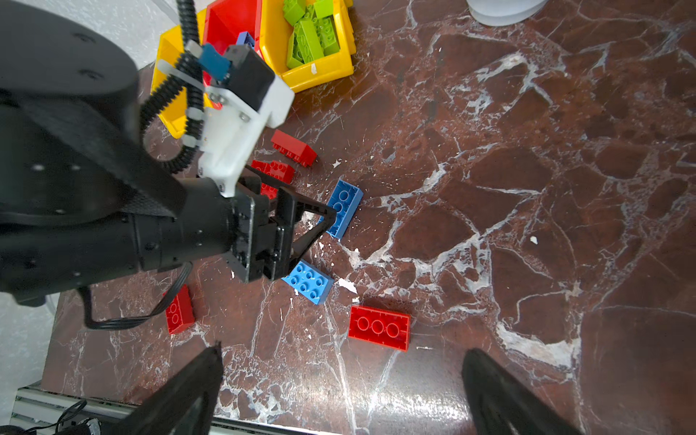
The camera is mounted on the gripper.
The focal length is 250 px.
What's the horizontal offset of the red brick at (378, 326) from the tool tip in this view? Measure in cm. Right: 4.2 cm.
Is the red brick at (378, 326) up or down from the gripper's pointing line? Down.
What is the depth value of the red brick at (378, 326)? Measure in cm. 26.6 cm.
